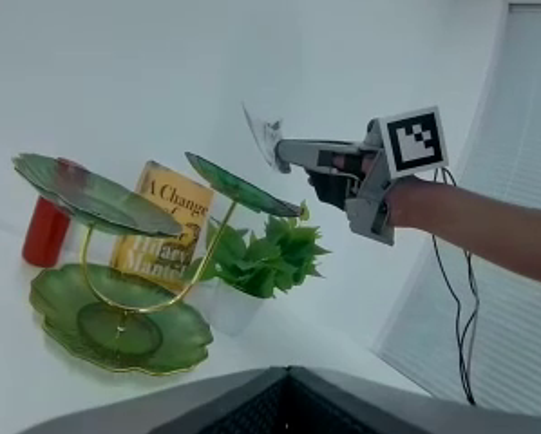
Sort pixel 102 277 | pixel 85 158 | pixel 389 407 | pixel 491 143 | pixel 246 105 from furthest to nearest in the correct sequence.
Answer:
pixel 491 143 → pixel 246 105 → pixel 85 158 → pixel 102 277 → pixel 389 407

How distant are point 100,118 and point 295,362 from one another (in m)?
0.625

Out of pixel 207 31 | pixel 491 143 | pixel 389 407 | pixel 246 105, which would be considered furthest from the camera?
pixel 491 143

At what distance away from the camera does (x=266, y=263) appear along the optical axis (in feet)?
1.629

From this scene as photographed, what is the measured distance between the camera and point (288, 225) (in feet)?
1.920

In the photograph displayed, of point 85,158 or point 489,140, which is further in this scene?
point 489,140

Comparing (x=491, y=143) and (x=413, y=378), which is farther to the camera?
(x=491, y=143)

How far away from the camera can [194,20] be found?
0.523m

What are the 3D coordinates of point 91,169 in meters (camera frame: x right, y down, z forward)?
(-0.353, -0.098, 0.488)

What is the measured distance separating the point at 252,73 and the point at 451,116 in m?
0.773

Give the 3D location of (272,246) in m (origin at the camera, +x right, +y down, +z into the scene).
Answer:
(0.003, 0.057, 0.517)

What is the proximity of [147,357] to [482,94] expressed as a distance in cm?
126.9

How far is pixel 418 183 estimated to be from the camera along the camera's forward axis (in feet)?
0.950

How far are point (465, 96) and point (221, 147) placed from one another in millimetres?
946

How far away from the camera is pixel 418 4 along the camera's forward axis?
902 millimetres

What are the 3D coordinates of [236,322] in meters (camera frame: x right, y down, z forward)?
(-0.068, 0.203, 0.499)

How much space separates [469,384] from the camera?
1.899 feet

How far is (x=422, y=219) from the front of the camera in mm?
294

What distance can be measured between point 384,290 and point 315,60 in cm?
75.3

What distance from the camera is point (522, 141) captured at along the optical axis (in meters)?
0.704

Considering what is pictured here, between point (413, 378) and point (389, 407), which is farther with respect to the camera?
point (413, 378)

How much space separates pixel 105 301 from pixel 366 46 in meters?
0.986

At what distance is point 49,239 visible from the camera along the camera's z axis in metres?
0.383
